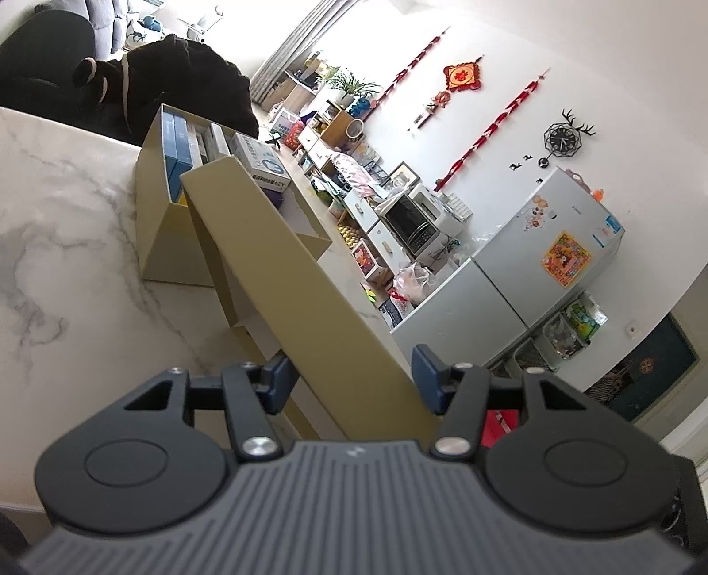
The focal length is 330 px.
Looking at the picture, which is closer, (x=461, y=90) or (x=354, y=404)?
(x=354, y=404)

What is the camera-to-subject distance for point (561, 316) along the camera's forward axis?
1.579 metres

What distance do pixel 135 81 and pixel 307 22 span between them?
13.805 ft

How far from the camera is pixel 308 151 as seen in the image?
132.76 inches

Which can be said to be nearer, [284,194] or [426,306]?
[284,194]

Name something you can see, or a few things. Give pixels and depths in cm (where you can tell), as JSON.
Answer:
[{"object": "open box", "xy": [155, 212], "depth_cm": 29.5}, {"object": "khaki box lid", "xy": [305, 274], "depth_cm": 14.3}, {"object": "dark garment", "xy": [190, 75], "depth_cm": 81.4}, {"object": "white fridge", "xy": [553, 248], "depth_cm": 143.4}, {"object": "marble table", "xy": [67, 230]}]

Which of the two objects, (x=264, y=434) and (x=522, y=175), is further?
(x=522, y=175)

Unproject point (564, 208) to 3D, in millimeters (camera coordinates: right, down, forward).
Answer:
(1061, -327, 1405)

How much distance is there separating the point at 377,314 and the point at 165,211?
458 mm

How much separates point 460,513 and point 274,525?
32 millimetres

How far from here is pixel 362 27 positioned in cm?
369.1

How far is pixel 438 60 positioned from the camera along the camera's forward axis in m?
2.751

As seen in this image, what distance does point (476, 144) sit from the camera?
2.387 m

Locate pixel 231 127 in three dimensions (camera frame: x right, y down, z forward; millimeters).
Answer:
(-431, -506, 1006)

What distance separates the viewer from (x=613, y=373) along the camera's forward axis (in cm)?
267.9

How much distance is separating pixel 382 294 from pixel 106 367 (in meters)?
2.314

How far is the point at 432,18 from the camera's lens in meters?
2.883

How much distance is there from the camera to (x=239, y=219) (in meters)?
0.148
